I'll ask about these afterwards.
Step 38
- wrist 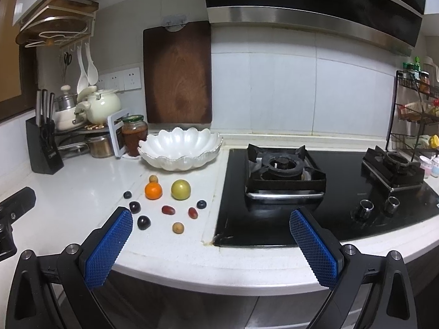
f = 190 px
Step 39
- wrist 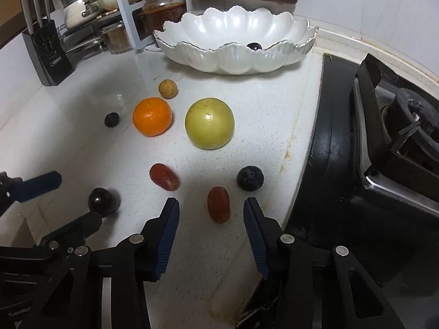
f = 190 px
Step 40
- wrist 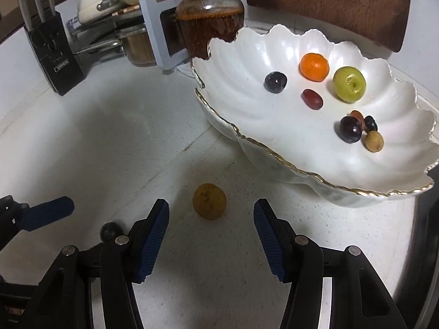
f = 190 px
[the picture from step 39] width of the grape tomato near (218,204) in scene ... 1.8 cm
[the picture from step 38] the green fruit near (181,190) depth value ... 43.7 cm
